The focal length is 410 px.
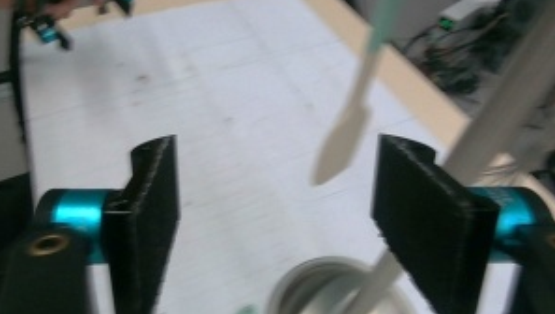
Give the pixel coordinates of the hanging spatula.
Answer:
(348, 139)

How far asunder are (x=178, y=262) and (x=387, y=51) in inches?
19.30

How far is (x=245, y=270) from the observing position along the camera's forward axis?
422mm

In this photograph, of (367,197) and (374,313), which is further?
(367,197)

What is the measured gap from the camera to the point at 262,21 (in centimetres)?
71.5

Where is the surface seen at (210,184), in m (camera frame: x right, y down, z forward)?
(-0.082, 0.033, 0.486)

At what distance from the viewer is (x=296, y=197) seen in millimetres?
487

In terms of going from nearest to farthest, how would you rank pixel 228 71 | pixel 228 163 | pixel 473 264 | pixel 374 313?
pixel 473 264
pixel 374 313
pixel 228 163
pixel 228 71

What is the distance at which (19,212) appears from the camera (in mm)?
526

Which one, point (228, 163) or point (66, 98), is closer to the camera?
point (228, 163)

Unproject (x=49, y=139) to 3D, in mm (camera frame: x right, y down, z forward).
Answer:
(-300, -23, 505)

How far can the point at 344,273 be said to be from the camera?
0.43 meters

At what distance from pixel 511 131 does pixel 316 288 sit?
284mm

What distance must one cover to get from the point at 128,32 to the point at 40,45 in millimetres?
144

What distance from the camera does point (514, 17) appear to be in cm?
158.4

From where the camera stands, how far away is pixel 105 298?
0.39 metres

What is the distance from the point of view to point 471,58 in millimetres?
1733

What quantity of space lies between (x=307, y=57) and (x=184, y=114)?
23.1 centimetres
